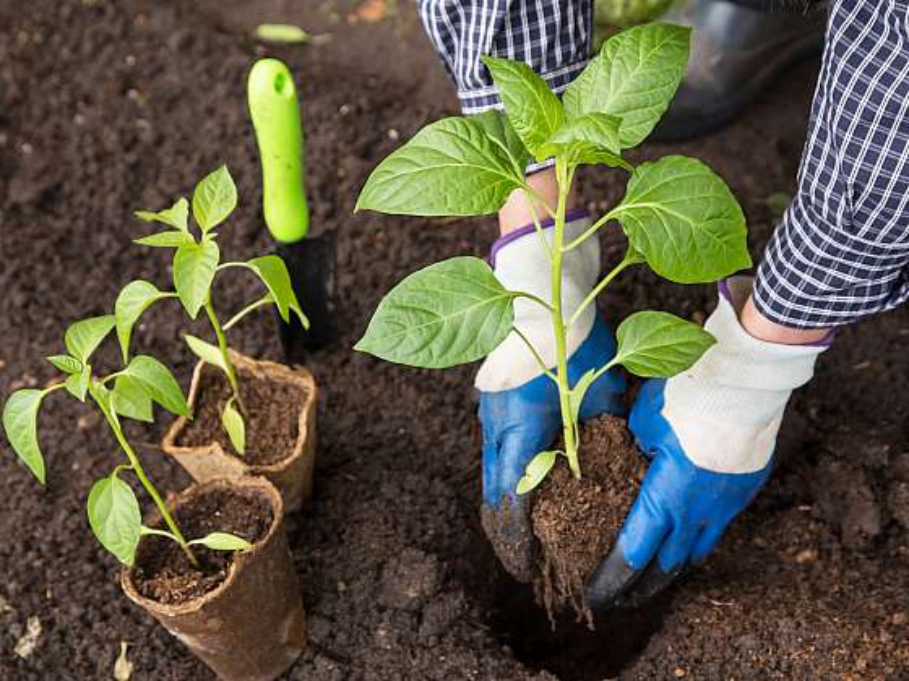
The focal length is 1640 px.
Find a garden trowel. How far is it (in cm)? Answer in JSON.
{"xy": [292, 205], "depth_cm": 98.4}
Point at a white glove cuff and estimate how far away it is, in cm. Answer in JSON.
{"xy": [736, 391], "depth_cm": 91.7}
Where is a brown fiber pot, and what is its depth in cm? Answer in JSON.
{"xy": [236, 466], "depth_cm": 91.9}
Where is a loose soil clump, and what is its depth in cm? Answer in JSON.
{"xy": [585, 513], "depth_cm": 90.8}
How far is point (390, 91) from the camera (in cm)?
125.1
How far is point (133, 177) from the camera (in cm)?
118.1
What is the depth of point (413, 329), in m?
0.791
